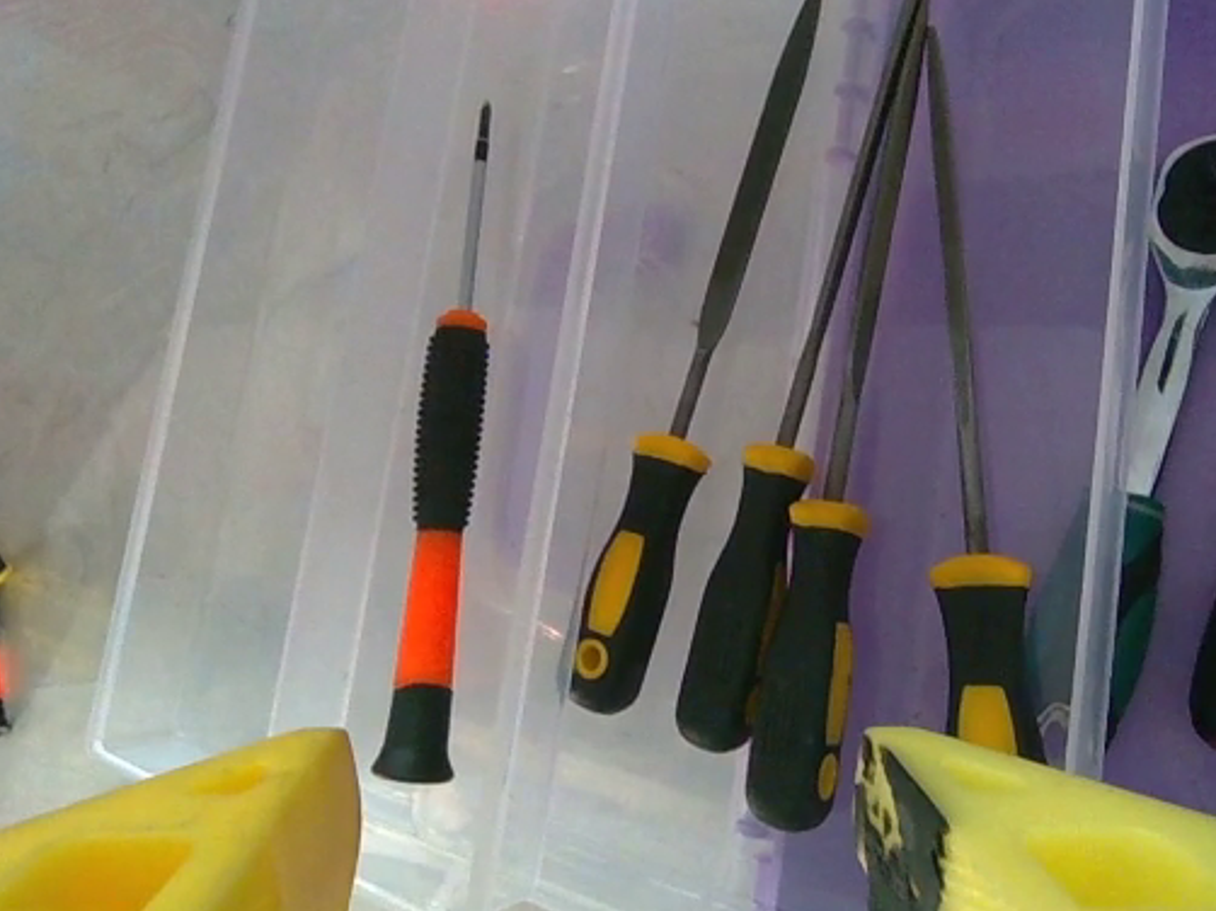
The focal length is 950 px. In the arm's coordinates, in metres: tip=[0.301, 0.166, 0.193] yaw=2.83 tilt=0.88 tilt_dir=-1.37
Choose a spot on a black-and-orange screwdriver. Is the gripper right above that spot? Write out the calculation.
Black-and-orange screwdriver: at (415, 754)
Going straight down, the gripper lands at: (965, 719)
Error right in the picture ≈ -0.080 m
Error up in the picture ≈ -0.004 m
Picture right, in the arm's axes = (cos(yaw), sin(yaw)) = (cos(2.83), sin(2.83)) = (-0.952, 0.307)
Picture up, in the arm's axes = (-sin(yaw), cos(yaw)) = (-0.307, -0.952)
Move = error right * picture right + error up * picture up = -0.080 * (-0.952, 0.307) + (-0.004) * (-0.307, -0.952) = (0.077, -0.021) m
Target = tip + move = (0.301, 0.166) + (0.077, -0.021) = (0.378, 0.145) m
Length of the move = sqrt(0.077^2 + (-0.021)^2) = 0.080 m
Lined up (within 0.02 m)? 0.080 >= 0.02, so no
